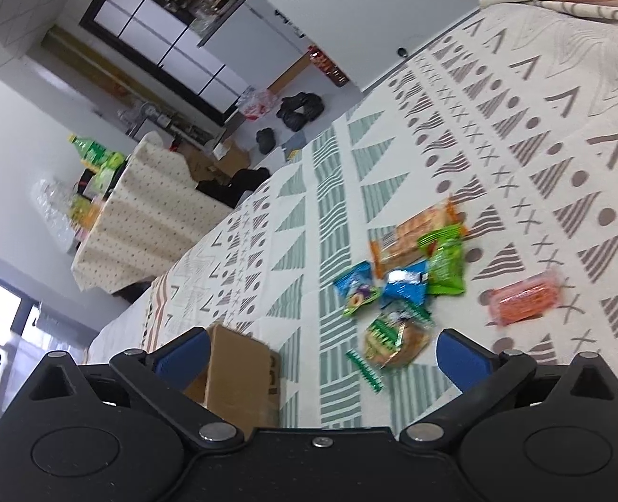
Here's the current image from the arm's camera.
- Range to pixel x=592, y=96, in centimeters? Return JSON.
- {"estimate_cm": 22.8}
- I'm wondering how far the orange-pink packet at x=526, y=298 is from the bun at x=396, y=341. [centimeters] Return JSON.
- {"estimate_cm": 11.0}
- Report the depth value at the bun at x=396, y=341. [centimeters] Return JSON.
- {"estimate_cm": 27.7}
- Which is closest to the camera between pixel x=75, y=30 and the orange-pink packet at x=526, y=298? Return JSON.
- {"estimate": "orange-pink packet at x=526, y=298"}
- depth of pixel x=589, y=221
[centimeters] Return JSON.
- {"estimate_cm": 20.6}
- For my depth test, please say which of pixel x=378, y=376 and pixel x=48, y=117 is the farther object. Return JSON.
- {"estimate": "pixel x=48, y=117"}
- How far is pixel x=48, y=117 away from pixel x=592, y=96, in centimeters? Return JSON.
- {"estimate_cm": 206.0}
